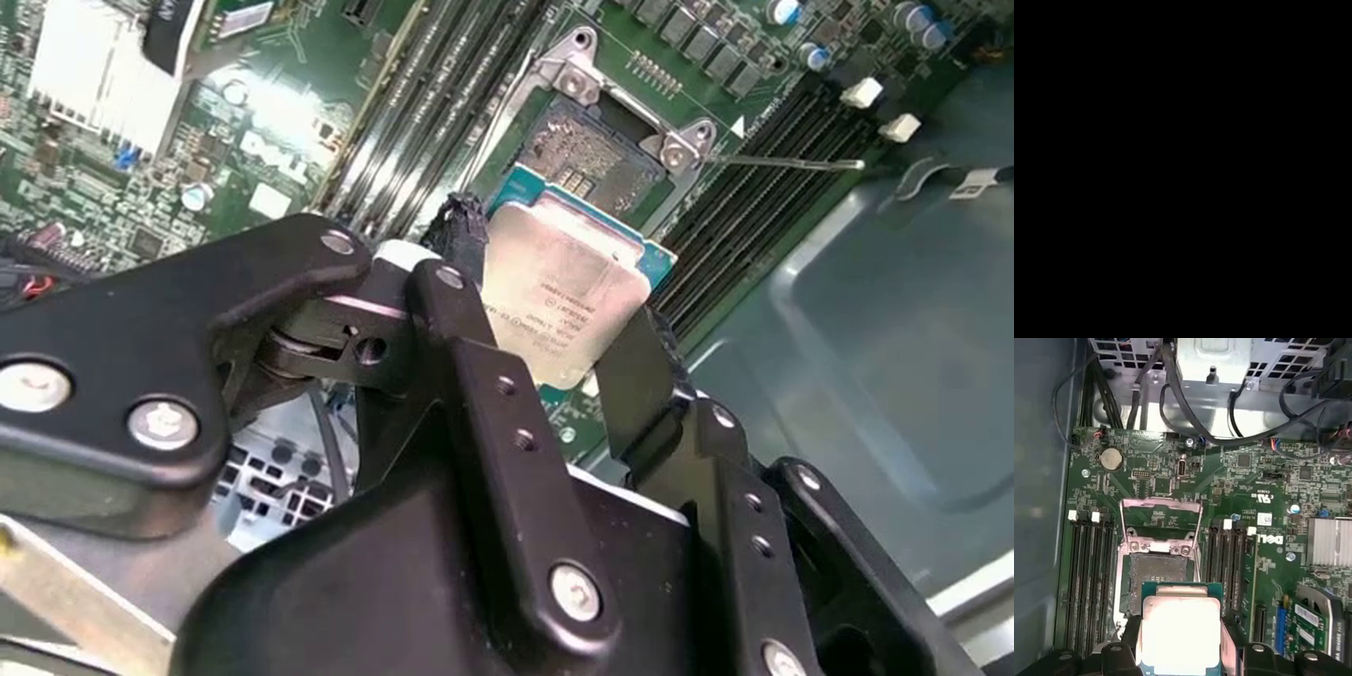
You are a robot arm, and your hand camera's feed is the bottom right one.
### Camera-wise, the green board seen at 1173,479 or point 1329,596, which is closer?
point 1329,596

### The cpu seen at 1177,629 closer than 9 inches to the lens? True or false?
true

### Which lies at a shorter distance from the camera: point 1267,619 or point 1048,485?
point 1048,485

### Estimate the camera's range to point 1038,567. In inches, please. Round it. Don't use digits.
eight inches

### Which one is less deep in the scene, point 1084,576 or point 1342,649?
point 1342,649

